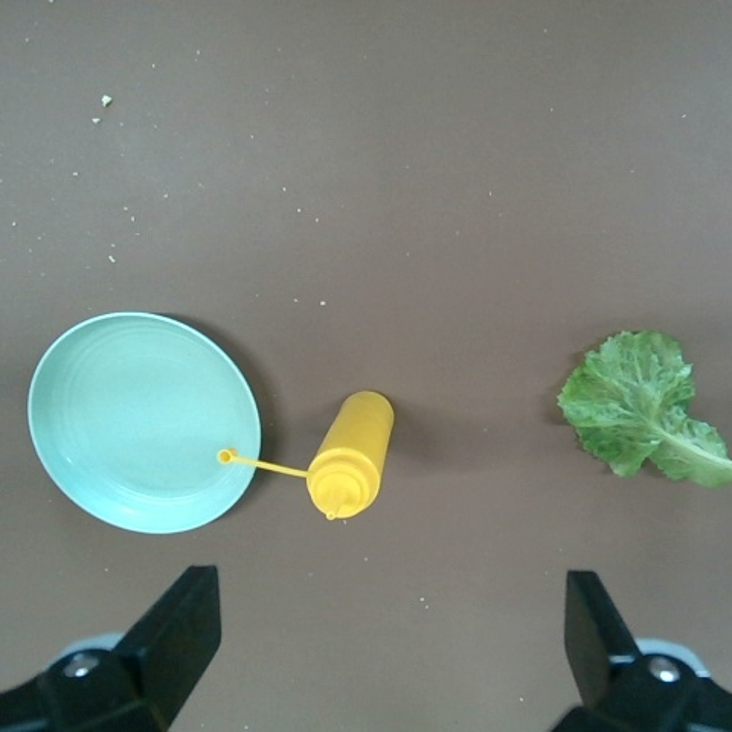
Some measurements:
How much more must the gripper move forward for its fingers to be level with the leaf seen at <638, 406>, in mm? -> 327 millimetres.
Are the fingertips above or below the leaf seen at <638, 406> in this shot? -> Below.
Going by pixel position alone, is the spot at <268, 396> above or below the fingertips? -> Above.
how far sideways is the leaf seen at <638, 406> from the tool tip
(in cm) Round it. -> Right by 18 centimetres.
